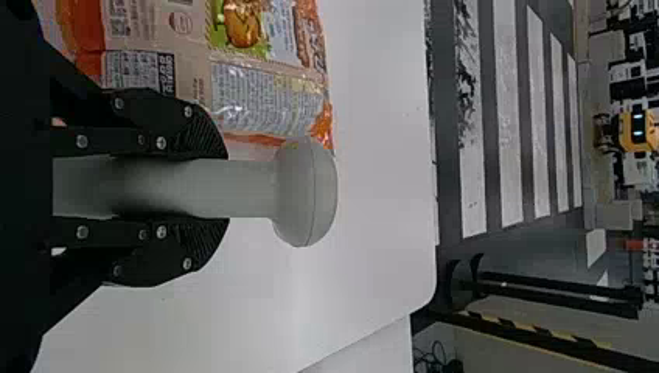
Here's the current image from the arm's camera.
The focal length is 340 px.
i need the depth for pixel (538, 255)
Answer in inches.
136.9 in
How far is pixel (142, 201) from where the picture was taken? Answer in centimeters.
18.3 cm
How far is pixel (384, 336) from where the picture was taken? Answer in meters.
0.530 m
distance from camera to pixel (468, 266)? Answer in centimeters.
224.1 cm
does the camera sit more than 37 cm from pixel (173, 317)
no
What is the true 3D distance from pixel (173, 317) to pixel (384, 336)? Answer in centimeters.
35.5 cm
